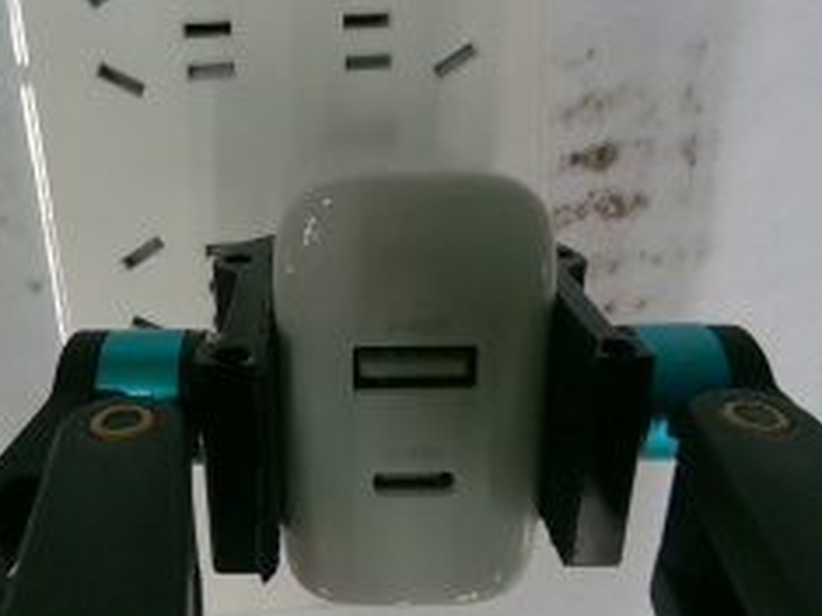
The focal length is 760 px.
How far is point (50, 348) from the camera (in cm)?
16.1
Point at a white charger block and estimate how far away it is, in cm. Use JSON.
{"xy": [414, 285], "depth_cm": 8.8}
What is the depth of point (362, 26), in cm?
12.1
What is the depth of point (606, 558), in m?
0.089
